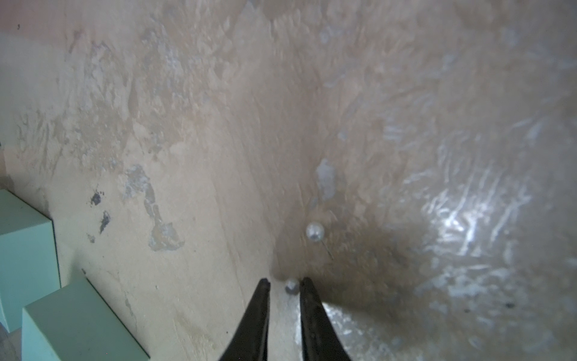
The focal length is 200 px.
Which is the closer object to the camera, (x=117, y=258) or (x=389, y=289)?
(x=389, y=289)

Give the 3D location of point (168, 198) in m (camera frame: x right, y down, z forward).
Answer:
(-0.071, 0.011, 0.125)

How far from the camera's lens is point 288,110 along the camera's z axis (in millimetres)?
87

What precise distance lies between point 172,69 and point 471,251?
152 millimetres

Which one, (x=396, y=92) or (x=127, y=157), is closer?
(x=396, y=92)

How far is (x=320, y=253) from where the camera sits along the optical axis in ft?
0.303

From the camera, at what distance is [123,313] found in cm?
16.9

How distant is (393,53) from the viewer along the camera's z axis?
70 millimetres

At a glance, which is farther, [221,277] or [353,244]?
[221,277]

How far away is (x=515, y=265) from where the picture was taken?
67 mm

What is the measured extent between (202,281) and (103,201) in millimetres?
99

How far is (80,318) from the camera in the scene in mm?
160

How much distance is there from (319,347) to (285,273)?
42 millimetres

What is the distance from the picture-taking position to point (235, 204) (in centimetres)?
10.6

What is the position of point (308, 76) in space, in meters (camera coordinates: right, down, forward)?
(0.010, -0.038, 0.081)

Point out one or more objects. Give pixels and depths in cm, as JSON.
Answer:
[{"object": "earrings", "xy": [315, 232], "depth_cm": 9.0}, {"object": "table", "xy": [187, 156], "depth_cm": 11.3}]

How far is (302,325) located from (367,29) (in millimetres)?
119

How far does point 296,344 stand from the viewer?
106 mm
